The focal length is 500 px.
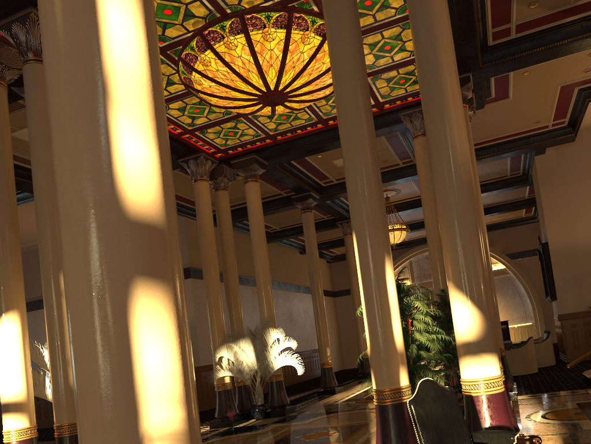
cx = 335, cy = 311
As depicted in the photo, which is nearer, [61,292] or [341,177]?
[61,292]

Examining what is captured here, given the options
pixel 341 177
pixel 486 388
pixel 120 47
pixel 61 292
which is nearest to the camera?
pixel 120 47

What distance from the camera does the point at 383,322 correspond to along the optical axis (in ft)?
15.3

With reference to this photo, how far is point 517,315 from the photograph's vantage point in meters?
24.8

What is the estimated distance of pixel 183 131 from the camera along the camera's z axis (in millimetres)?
10357

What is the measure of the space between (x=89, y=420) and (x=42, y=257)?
5.47 metres

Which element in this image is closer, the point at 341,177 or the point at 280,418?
the point at 280,418

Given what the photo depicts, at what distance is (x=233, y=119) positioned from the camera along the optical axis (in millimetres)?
10047

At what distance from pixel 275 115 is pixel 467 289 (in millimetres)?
7363

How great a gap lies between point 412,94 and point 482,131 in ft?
11.1

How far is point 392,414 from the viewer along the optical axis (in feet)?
15.1

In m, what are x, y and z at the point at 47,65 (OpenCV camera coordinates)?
(-0.87, -0.74, 1.51)

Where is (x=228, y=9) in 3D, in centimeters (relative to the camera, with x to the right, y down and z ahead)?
(-154, -417, 695)

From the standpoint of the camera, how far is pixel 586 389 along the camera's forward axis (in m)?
8.67

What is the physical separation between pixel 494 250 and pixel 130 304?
83.0ft

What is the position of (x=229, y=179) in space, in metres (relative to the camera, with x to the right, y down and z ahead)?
(-2.51, -3.10, 11.79)

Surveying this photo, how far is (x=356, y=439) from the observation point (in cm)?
723

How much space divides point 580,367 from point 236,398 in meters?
8.22

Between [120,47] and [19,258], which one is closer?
[120,47]

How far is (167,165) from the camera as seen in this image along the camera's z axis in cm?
160

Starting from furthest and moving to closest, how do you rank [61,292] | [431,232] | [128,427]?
[431,232], [61,292], [128,427]

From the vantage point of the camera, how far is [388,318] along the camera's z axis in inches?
183

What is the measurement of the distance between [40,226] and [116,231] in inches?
217
